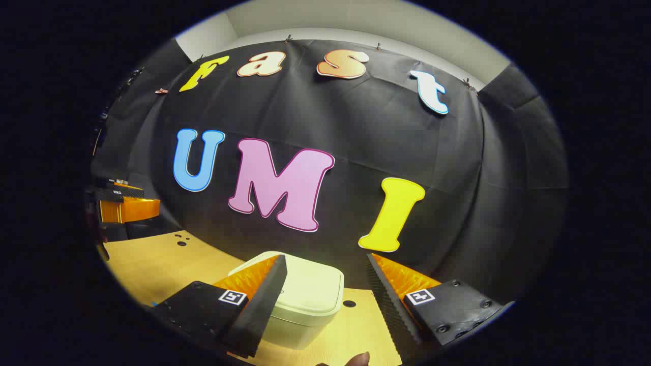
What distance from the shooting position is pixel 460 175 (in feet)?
1.210

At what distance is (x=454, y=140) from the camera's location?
1.131 ft

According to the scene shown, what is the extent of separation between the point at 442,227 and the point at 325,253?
406 mm

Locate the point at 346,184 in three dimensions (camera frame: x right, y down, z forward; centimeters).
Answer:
(5.5, -1.0, 43.4)

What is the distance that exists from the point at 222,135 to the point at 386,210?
59.6cm

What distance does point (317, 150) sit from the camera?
420 mm

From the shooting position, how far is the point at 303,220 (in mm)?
477

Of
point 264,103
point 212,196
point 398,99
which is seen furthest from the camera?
point 212,196

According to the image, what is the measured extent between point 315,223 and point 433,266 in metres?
0.532

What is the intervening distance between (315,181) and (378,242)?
0.948ft

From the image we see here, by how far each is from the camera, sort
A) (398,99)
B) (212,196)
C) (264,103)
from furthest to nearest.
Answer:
(212,196), (264,103), (398,99)

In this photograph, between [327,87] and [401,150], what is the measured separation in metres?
0.278

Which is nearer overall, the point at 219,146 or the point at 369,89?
the point at 369,89

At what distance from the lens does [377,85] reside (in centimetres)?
34.9

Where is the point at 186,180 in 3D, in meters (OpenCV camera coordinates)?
(-0.517, -0.029, 0.443)

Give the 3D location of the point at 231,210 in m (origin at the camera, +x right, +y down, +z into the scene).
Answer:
(-0.332, 0.090, 0.499)

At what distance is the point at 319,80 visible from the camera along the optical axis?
36.9 centimetres

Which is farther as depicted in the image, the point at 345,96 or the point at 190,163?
the point at 190,163

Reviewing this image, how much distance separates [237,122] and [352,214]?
0.492 m

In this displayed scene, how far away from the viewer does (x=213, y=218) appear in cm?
49.9

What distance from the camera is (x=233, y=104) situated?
422mm

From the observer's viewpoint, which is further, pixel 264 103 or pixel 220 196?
pixel 220 196

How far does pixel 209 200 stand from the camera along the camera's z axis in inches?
19.13
